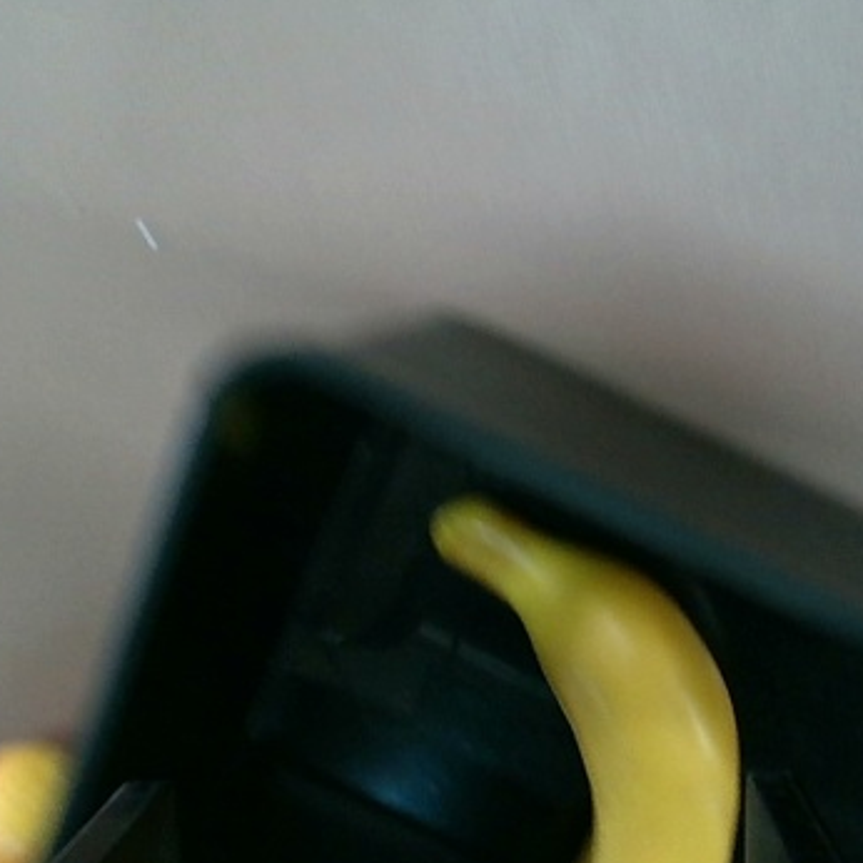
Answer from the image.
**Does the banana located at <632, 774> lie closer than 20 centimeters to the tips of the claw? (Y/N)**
Y

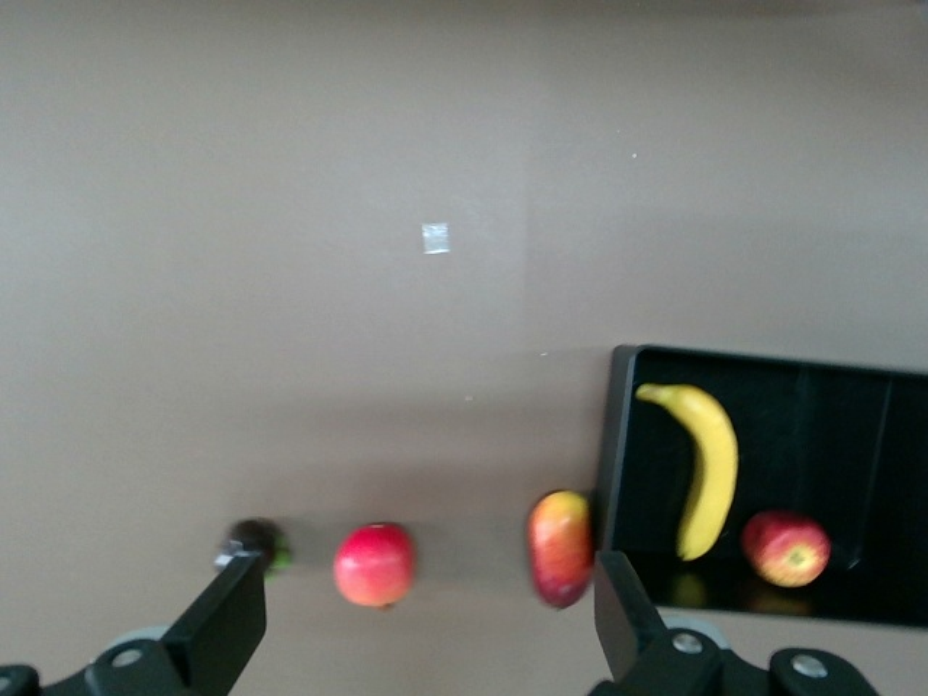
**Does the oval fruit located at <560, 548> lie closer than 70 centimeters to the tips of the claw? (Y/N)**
Y

